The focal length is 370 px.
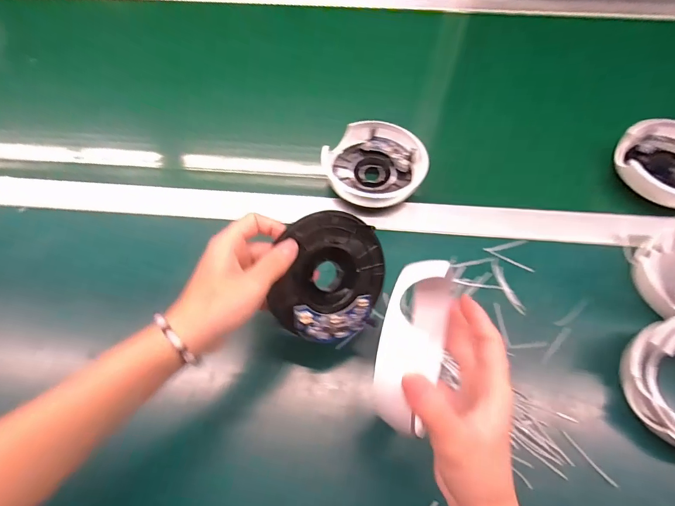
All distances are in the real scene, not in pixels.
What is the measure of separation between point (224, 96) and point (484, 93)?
0.642 m

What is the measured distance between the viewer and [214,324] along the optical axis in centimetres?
23.0

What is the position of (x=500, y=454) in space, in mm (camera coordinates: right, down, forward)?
(93, 116, 209)

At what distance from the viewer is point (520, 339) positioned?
36.8 centimetres

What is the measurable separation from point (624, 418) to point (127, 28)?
3.743 ft

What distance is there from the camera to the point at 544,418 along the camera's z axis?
0.336 metres

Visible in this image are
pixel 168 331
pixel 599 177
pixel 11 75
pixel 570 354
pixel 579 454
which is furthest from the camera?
pixel 11 75

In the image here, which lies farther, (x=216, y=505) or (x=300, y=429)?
(x=300, y=429)

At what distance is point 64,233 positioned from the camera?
434mm

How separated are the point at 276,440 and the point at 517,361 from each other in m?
0.259

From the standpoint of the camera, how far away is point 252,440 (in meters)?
0.378

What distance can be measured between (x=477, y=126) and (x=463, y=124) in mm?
31

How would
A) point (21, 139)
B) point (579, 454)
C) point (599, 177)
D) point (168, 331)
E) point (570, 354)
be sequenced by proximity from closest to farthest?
point (168, 331) < point (579, 454) < point (570, 354) < point (599, 177) < point (21, 139)

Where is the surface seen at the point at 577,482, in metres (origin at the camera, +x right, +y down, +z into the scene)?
(0.202, 0.195, 0.310)

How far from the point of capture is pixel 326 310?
0.967 ft

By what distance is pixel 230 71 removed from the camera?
3.133 feet

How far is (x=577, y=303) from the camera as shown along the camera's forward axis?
1.278 feet

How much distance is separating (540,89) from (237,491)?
0.722m

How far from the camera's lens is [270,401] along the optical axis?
39.5cm

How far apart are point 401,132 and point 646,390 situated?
35.2 centimetres

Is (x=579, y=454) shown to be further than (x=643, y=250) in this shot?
No

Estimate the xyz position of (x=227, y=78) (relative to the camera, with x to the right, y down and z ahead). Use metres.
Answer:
(-0.283, -0.445, 0.961)

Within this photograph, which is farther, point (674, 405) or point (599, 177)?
point (599, 177)
